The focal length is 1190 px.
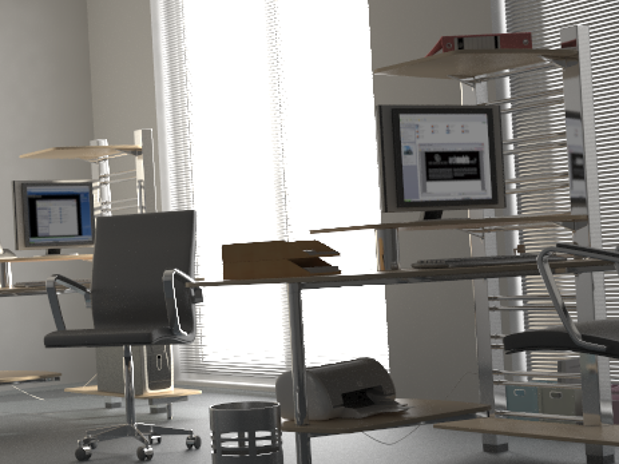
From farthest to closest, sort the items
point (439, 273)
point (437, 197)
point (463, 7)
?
point (463, 7), point (437, 197), point (439, 273)

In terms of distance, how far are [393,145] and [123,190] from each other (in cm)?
426

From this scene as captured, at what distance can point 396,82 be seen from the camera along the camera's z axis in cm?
622

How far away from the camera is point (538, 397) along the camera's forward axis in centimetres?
517

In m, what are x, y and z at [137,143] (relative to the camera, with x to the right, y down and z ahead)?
(-0.95, -0.49, 6.49)

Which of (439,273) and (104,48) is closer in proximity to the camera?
(439,273)

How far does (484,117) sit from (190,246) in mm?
1523

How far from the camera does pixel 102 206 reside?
268 inches

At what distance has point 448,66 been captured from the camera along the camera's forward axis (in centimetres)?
441

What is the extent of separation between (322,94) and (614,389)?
252cm

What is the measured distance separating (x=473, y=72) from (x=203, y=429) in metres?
2.19

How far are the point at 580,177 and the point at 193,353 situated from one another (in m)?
3.89

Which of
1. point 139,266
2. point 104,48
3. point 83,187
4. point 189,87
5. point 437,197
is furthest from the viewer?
point 104,48

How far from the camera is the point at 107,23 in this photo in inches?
325

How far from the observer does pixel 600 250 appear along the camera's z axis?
3.24 metres

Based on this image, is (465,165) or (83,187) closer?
(465,165)

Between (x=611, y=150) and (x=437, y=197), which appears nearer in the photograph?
(x=437, y=197)

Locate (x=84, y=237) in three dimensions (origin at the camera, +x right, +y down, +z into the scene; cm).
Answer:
(-124, 3, 645)

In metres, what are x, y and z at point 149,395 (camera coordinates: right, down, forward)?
(-0.83, 0.85, 6.09)

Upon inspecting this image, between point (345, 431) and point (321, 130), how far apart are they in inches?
142

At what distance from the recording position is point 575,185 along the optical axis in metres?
4.40

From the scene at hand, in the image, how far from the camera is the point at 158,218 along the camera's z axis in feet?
17.6

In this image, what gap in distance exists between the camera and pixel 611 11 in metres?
5.36
